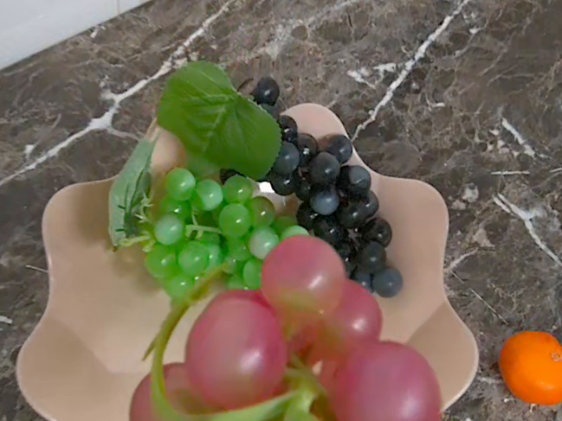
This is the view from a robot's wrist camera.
Measuring sideways from the fruit bowl at pixel (83, 366), which edge of the frame, left or right, could a ruler reach only in the longest distance?
=> right
Suppose you trimmed away the right half of the picture. Would most of the fruit bowl at pixel (83, 366) remain?
=> yes
